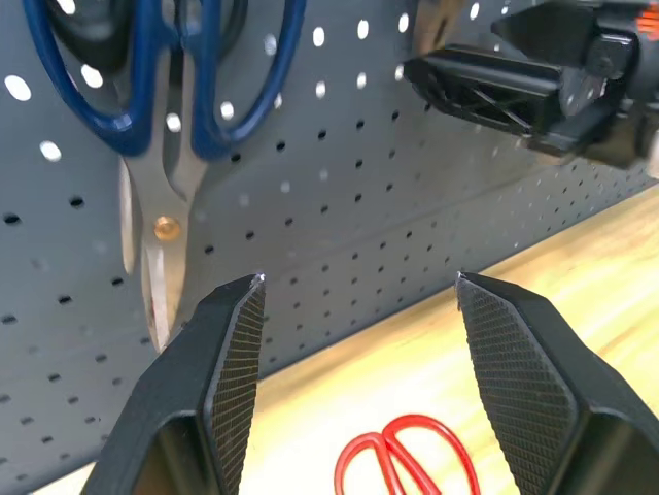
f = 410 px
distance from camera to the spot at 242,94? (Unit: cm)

16.4

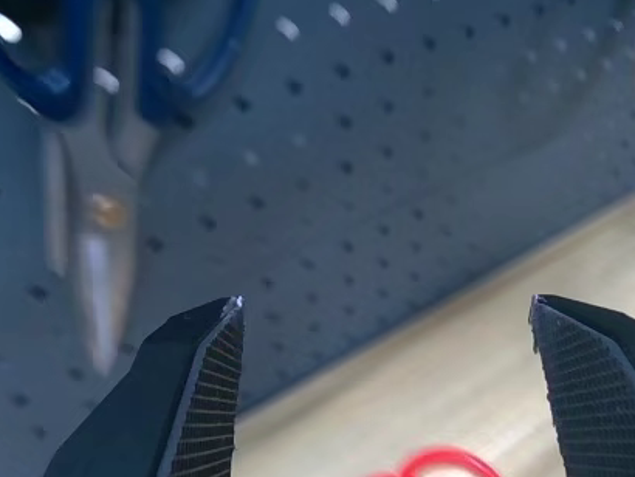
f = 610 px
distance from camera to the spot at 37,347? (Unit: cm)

24.1

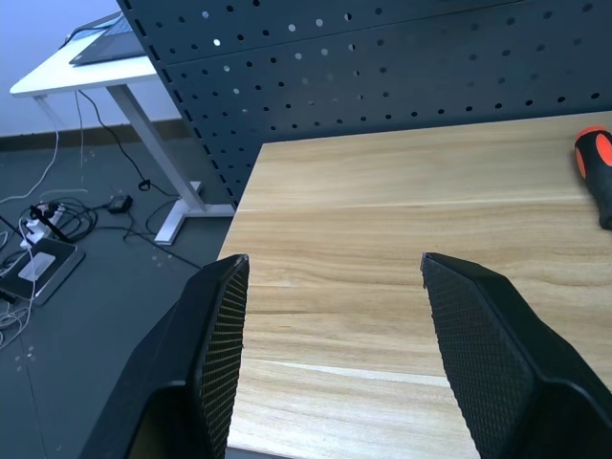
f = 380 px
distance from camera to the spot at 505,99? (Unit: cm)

37.1

